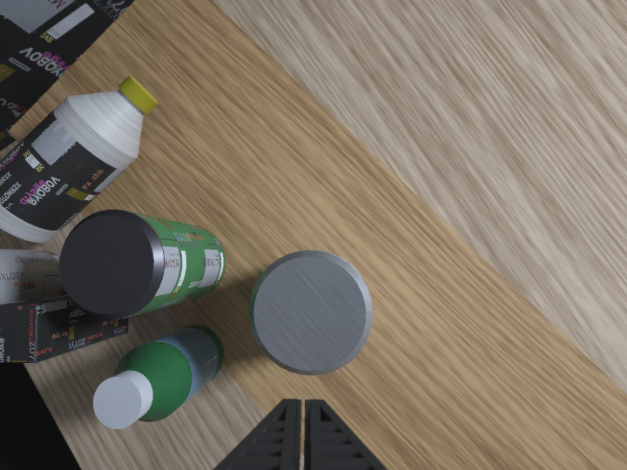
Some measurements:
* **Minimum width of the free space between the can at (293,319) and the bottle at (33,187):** 6.3in
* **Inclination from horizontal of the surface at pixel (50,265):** 90°
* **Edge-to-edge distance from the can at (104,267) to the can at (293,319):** 2.0in
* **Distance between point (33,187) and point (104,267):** 5.1in
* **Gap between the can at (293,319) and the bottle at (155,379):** 2.4in
